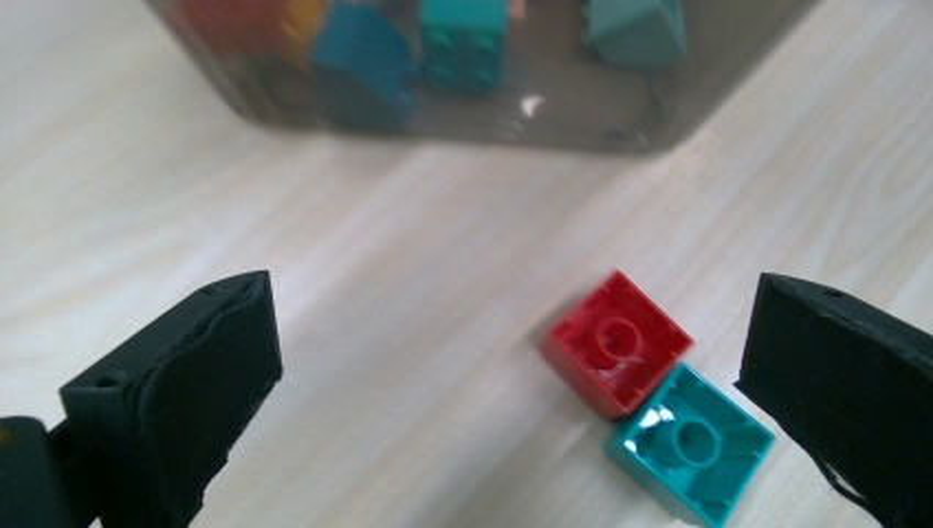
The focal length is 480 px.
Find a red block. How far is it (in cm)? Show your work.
Position in the image: (619, 339)
Opposite edges: (574, 306), (655, 387)
Size in the image = √((655 - 574)² + (387 - 306)²) = 115 px
Physical size ≈ 3.2 cm
Depth = focal length · physical size / size in the image = 480 · 3.2 / 115 = 13.4 cm
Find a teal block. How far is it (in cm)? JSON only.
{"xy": [692, 438], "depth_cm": 13.6}
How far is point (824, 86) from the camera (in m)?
0.213
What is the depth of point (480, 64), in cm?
15.0
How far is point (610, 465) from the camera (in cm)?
14.9
